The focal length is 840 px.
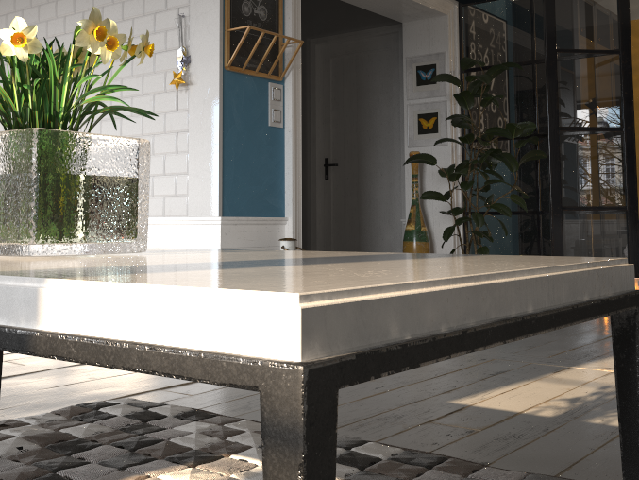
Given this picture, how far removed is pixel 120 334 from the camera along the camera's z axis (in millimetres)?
635

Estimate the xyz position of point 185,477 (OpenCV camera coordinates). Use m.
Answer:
(-0.28, 0.49, 1.81)

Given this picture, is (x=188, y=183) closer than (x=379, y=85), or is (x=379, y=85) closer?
(x=188, y=183)

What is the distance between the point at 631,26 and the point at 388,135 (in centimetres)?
308

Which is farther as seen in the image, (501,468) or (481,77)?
(481,77)

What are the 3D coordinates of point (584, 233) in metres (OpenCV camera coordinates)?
(1.83, -0.05, 5.88)

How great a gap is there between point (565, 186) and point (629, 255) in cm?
65

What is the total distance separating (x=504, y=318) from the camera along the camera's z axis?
0.78 metres

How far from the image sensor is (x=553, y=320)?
2.79 feet

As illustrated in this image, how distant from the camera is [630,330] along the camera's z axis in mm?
1088

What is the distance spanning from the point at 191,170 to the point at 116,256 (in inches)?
137

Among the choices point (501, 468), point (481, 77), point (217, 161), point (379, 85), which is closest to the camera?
point (501, 468)

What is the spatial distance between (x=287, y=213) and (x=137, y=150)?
372cm

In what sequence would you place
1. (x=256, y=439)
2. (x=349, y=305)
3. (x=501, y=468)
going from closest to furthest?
(x=349, y=305) < (x=501, y=468) < (x=256, y=439)

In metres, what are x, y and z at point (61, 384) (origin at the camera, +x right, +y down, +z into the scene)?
(-0.90, 0.50, 2.97)

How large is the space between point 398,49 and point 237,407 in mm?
5245

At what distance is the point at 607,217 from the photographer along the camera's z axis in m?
5.91

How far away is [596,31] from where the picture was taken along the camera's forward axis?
588 centimetres

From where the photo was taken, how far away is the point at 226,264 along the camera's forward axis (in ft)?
3.10

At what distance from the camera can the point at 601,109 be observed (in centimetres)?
589

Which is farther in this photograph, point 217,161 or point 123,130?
point 123,130

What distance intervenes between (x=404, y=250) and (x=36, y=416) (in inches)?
175

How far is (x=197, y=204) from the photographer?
15.0 feet
